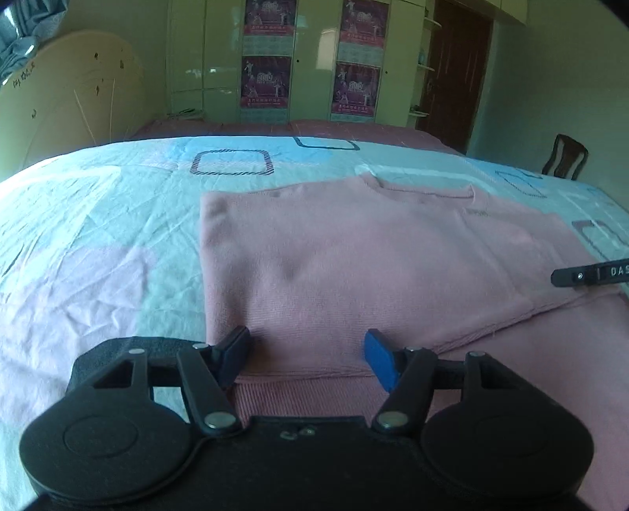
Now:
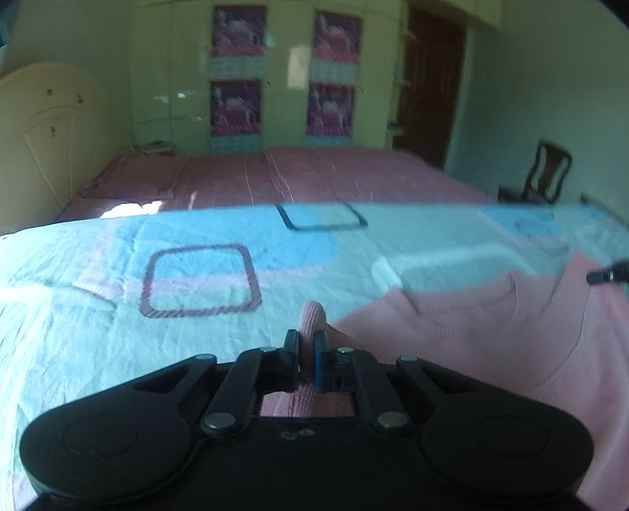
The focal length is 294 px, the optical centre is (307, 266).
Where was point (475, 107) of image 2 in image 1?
[497, 98]
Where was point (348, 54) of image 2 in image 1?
[374, 37]
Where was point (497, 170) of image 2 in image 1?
[516, 160]
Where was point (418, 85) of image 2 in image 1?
[442, 72]
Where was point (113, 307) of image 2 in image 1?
[170, 172]
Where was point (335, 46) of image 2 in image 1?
[362, 29]
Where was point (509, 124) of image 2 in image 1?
[529, 116]
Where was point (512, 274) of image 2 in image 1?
[472, 188]
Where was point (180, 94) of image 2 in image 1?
[212, 70]
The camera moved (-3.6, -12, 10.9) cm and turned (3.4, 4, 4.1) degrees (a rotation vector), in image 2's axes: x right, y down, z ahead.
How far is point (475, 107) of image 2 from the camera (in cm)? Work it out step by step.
Same point in image 1: (497, 98)
Lens distortion: too large to triangulate
Estimated depth ≈ 261.7 cm
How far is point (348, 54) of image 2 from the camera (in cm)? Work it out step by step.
Same point in image 1: (374, 37)
Lens distortion: too large to triangulate
Estimated depth ≈ 185.1 cm
